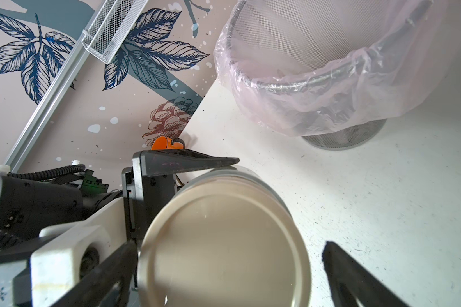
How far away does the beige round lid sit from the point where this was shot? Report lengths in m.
Approx. 0.090 meters
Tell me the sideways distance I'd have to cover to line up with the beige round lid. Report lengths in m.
Left: 0.002 meters
